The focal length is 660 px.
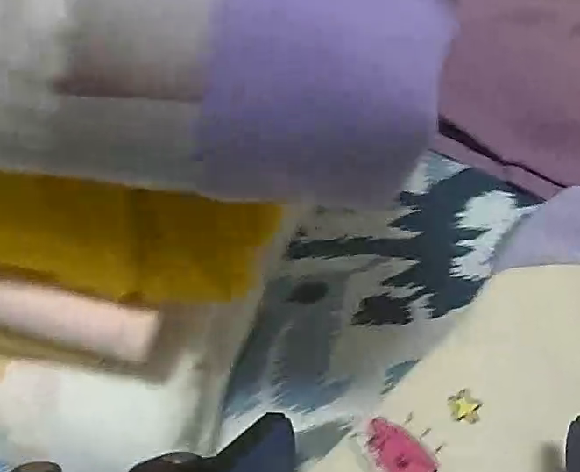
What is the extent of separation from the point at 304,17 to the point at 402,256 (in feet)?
0.637

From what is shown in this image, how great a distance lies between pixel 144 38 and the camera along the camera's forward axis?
0.084 meters

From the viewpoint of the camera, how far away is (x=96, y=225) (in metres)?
0.125

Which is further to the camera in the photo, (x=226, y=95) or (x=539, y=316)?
(x=539, y=316)

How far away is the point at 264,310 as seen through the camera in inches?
9.50

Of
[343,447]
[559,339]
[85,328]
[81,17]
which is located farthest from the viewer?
[559,339]

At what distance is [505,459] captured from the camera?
161 mm

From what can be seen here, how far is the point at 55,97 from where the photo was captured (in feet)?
0.296

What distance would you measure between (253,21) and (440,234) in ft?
0.695

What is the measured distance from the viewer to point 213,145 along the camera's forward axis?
95 mm

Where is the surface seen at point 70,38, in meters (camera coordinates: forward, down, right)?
(0.085, -0.027, -0.031)

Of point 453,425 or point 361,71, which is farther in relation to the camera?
point 453,425

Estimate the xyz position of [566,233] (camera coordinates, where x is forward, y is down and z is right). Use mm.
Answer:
(237, -2, 106)

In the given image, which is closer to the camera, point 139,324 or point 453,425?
point 139,324

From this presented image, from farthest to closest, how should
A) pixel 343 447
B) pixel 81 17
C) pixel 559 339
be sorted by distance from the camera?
1. pixel 559 339
2. pixel 343 447
3. pixel 81 17

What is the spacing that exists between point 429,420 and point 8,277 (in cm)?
11.4

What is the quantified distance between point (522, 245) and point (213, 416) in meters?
0.128

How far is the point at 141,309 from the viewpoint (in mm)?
144

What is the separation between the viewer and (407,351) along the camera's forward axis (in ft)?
0.731

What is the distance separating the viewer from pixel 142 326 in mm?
144

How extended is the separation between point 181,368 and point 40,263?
0.168ft

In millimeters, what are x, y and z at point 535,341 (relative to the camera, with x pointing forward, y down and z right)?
(195, 33, 77)

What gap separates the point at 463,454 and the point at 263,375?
0.251 ft
